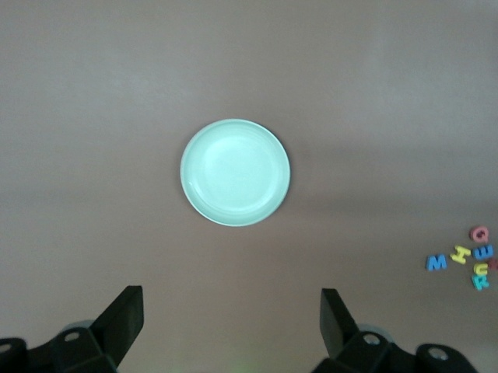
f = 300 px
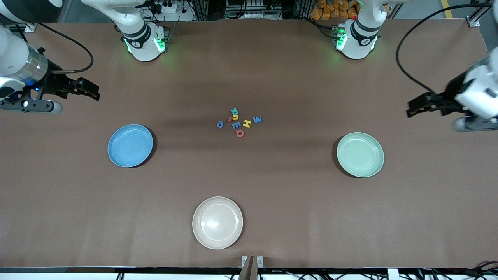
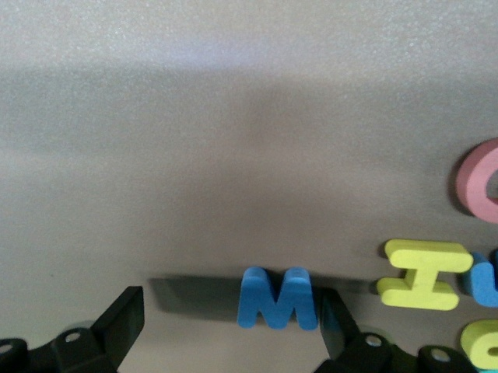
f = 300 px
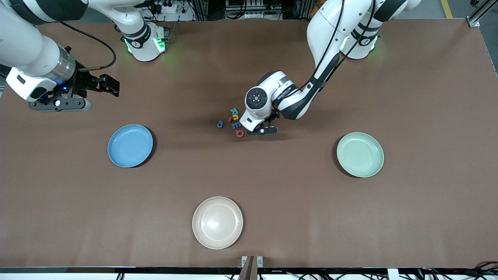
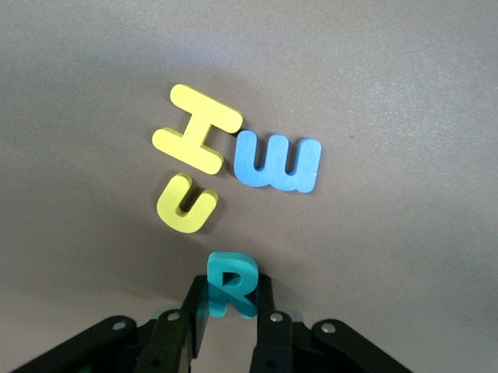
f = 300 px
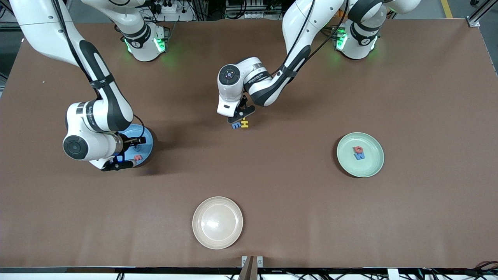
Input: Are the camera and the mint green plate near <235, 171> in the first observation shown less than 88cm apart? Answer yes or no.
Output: Yes.
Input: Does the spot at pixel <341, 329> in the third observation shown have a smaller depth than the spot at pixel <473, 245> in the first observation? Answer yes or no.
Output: Yes.
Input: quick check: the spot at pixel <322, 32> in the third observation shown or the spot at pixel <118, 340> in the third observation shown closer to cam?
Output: spot at pixel <322, 32> in the third observation shown
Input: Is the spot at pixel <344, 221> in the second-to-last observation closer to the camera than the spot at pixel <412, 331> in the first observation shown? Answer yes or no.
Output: Yes.
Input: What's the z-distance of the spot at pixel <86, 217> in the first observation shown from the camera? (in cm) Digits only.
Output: 59.5
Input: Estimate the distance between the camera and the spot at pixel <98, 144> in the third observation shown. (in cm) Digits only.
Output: 12.7
